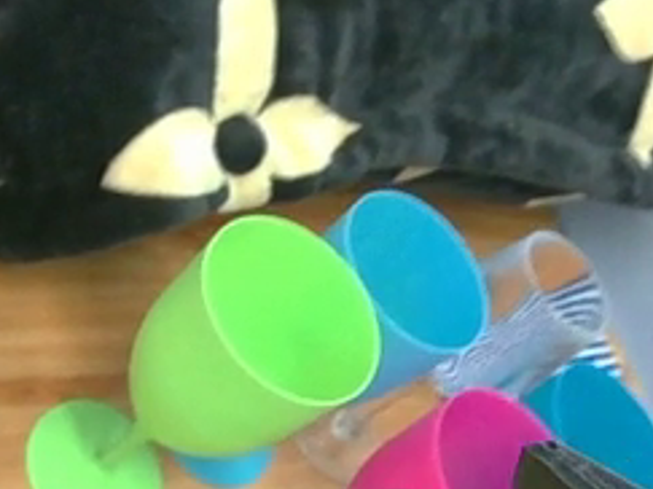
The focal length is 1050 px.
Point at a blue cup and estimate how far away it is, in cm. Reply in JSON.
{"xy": [587, 407], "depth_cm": 51.4}
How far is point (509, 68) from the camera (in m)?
0.602
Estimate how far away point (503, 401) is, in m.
0.453
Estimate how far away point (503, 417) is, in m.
0.457
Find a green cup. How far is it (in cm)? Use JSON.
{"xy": [253, 313], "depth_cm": 45.1}
